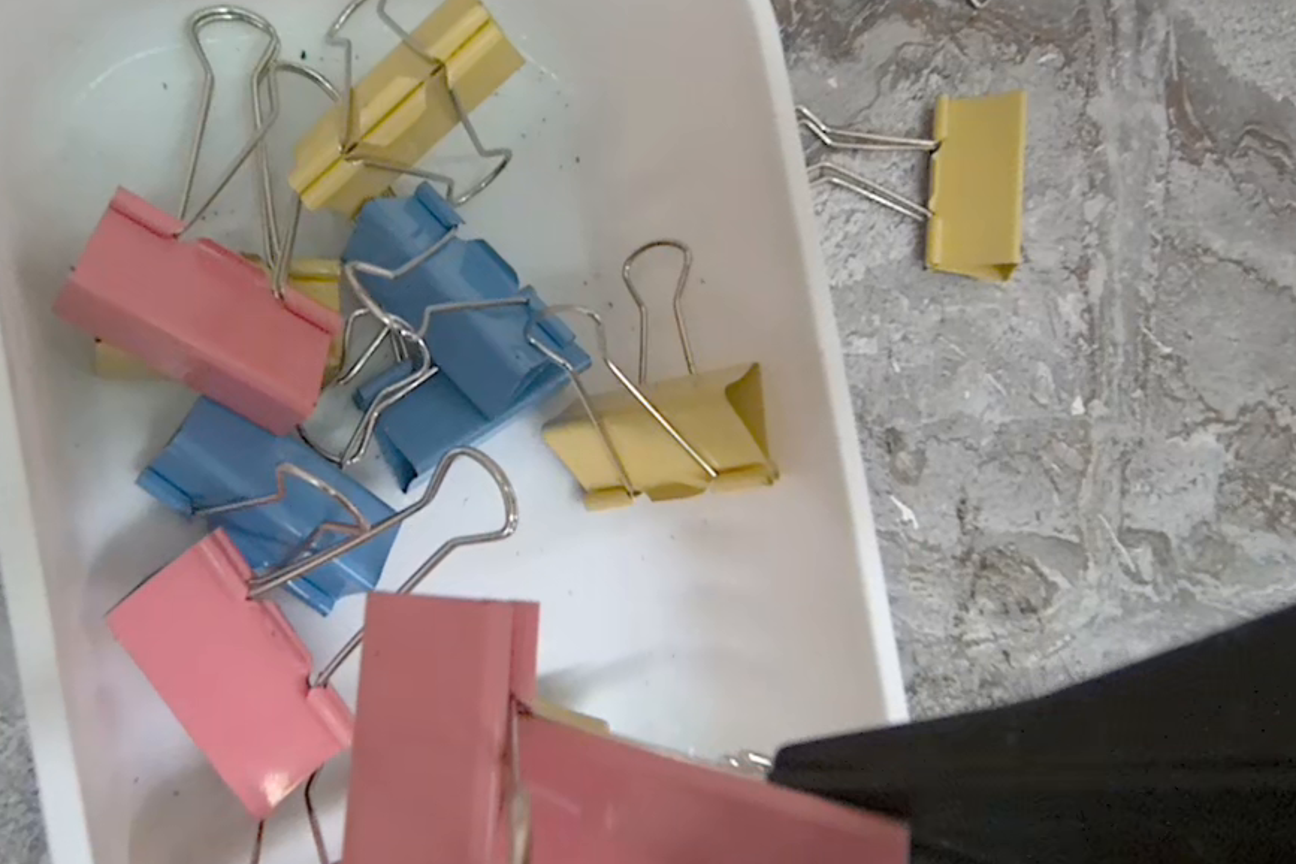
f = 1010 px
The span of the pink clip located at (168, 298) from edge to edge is 2.7 cm.
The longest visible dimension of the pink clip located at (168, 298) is 5.0 cm.
